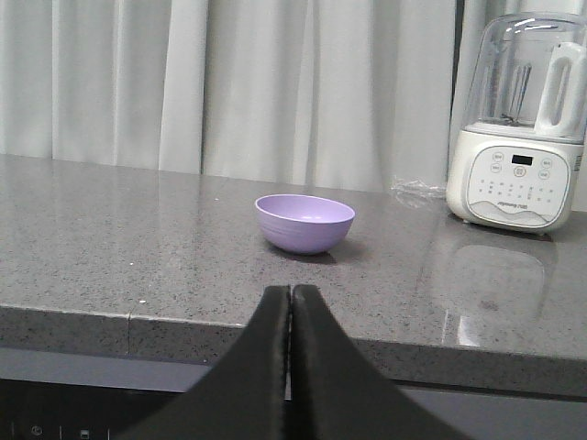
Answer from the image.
Question: Camera distance of the surface at 533,212?
A: 30.1 in
B: 17.6 in
Answer: A: 30.1 in

Question: From the surface at 26,293, how far is the surface at 533,212?
A: 276.0 in
B: 29.0 in
C: 61.4 in
D: 130.2 in
Answer: B: 29.0 in

Question: distance from camera to the surface at 456,392?
A: 8.9 in
B: 17.3 in
C: 33.8 in
Answer: B: 17.3 in

Question: Let me check the distance from the surface at 308,357 to the surface at 255,374. Answer in inches.
Answer: 0.4 in

Question: Let me know the depth of the surface at 80,386.
A: 17.4 in
B: 35.4 in
Answer: A: 17.4 in

Question: What depth would a depth sensor at the camera report for the surface at 308,357?
A: 3.3 in
B: 1.7 in
Answer: A: 3.3 in

